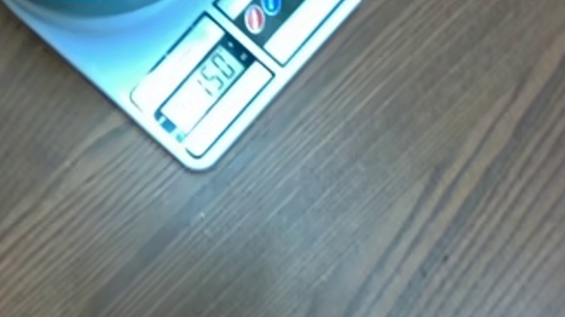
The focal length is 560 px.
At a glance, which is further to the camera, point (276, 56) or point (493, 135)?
point (493, 135)

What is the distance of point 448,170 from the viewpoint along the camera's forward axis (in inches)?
13.78

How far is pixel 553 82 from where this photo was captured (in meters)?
0.366

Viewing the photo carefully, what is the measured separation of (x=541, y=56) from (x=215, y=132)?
0.200m

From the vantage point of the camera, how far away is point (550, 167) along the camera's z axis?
0.356 meters

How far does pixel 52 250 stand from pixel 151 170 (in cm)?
7.6

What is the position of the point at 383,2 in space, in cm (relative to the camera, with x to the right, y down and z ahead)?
(5.9, -9.4, 36.4)

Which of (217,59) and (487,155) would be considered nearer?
(217,59)

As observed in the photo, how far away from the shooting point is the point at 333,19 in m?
0.345

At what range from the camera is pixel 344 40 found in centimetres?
35.8

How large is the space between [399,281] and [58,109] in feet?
0.748

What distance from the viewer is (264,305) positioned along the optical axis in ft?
1.068

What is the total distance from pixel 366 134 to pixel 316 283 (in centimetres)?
9.3

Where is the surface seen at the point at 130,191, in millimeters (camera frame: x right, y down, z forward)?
(-91, 20, 328)

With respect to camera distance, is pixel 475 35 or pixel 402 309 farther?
pixel 475 35

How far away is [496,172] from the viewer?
0.353m

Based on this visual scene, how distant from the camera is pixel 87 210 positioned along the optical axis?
1.062 feet

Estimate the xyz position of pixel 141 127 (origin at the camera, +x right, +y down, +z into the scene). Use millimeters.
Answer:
(-86, -19, 335)

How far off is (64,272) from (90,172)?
0.062m

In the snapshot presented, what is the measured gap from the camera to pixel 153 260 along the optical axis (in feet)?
1.060
